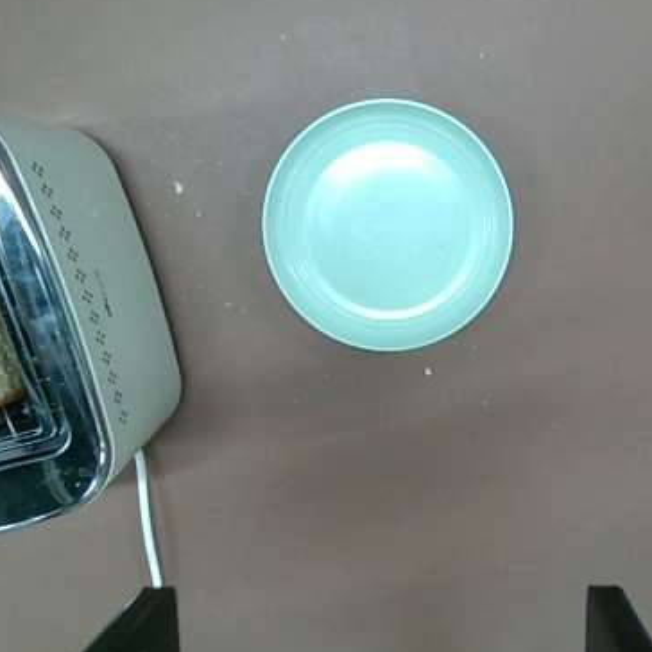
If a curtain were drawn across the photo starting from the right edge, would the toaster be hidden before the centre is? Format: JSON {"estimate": "no"}
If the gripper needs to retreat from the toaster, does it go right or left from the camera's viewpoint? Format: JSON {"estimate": "right"}
